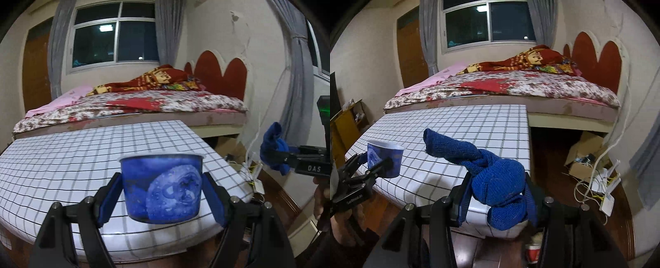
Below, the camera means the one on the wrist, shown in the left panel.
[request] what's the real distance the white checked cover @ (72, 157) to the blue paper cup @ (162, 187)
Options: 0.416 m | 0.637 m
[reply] 0.416 m
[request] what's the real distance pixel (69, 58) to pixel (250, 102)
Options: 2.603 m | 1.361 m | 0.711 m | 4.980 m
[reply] 2.603 m
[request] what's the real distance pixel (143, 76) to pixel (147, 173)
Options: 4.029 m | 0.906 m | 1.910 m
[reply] 1.910 m
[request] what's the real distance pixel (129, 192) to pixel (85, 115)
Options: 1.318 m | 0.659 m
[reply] 0.659 m
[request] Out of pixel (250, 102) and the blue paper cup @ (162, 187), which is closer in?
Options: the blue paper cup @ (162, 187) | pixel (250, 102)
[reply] the blue paper cup @ (162, 187)
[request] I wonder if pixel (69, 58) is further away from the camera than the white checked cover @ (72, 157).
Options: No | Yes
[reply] Yes
